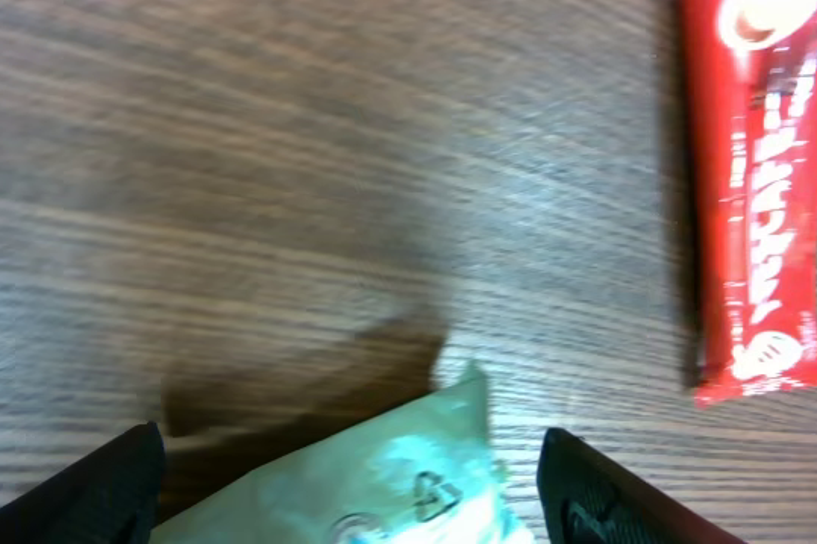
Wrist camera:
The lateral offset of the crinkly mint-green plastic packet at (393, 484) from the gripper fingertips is 0.9 centimetres right.
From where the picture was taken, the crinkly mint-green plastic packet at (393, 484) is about 9.5 centimetres away.
